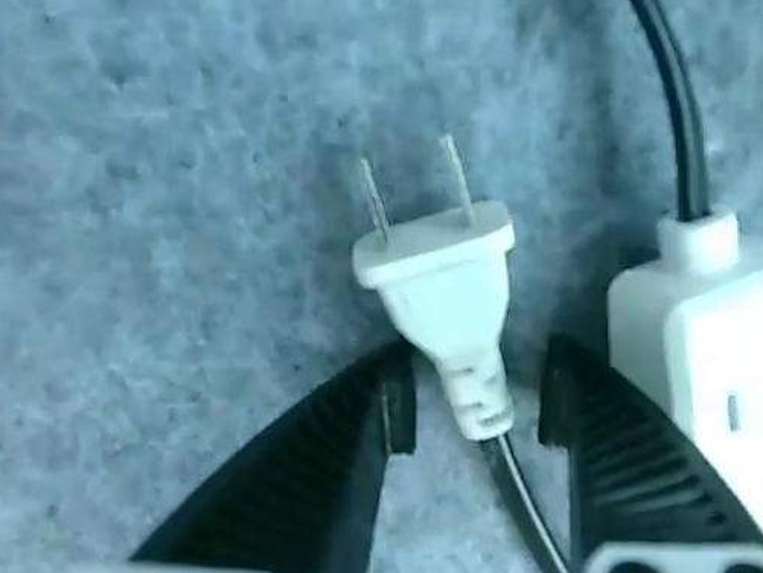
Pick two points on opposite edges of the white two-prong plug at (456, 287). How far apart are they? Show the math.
Physical size ≈ 2.2 cm
Endpoints: (364, 287), (507, 288)
Size in pixels = √((507 - 364)² + (288 - 287)²) = 143 px
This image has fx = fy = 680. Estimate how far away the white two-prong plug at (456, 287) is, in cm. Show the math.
Depth = focal length · physical size / size in pixels = 680 · 2.2 / 143 = 10.5 cm
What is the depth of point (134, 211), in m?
0.105
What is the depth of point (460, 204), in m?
0.107
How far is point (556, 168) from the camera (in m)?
0.106
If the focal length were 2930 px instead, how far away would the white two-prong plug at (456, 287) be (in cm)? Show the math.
Depth = focal length · physical size / size in pixels = 2930 · 2.2 / 143 = 45.1 cm
